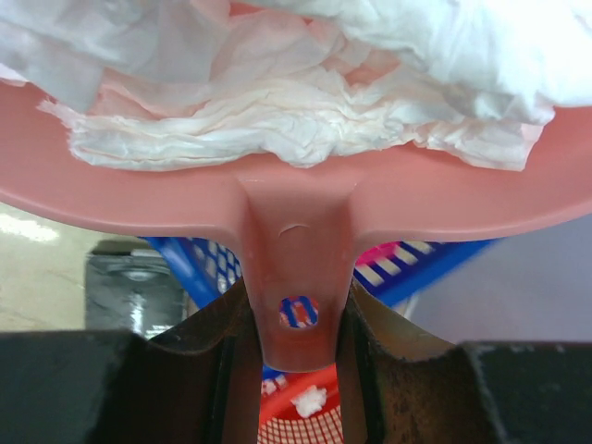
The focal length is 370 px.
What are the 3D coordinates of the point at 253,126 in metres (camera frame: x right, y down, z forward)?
(-0.011, -0.023, 0.082)

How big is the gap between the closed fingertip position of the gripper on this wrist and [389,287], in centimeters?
15.5

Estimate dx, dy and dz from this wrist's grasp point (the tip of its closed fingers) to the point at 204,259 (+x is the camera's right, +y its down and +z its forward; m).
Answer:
(-0.067, 0.004, 0.104)

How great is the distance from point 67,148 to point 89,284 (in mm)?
322

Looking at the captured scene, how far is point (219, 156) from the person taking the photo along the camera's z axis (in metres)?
0.086

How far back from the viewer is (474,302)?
1.487 feet

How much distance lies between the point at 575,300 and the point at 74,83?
42.5 centimetres

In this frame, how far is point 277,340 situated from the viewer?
0.387 feet

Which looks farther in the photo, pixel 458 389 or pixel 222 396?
pixel 222 396

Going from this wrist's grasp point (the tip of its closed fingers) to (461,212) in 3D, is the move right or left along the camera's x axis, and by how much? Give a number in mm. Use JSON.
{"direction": "right", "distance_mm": 37}

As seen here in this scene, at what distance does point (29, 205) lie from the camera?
0.239 feet

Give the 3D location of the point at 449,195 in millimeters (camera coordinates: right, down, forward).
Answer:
(35, -8, 87)

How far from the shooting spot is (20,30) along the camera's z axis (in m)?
0.065

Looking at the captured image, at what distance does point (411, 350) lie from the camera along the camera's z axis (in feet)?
0.231

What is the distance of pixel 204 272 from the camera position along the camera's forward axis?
0.241 m

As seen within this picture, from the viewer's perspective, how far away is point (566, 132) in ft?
0.296

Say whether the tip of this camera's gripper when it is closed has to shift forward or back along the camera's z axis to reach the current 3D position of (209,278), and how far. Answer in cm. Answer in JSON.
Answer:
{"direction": "forward", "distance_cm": 9.3}

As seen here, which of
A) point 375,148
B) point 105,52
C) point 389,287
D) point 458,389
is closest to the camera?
point 458,389

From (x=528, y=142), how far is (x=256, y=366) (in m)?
0.101

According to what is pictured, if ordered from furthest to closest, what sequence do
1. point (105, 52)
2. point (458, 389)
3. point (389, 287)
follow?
point (389, 287), point (105, 52), point (458, 389)

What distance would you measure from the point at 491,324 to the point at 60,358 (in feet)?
1.538

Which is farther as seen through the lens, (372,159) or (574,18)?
(372,159)

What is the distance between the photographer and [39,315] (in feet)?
1.304

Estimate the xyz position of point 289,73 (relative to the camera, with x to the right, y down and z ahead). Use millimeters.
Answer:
(-3, -33, 77)

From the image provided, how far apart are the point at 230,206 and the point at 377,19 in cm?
4.6

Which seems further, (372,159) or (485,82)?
(372,159)
